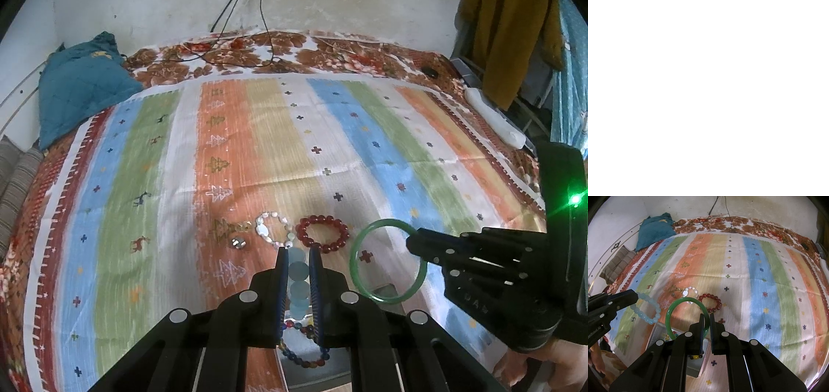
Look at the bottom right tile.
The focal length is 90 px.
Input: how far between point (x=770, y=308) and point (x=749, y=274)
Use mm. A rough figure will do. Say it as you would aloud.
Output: one hundred forty-seven millimetres
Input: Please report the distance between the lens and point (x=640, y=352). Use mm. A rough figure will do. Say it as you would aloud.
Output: one hundred ninety-six millimetres
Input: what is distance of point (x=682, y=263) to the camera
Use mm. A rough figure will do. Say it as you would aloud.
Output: three hundred ninety-eight millimetres
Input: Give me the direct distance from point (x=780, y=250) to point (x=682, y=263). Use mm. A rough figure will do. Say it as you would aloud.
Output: five hundred ninety-eight millimetres
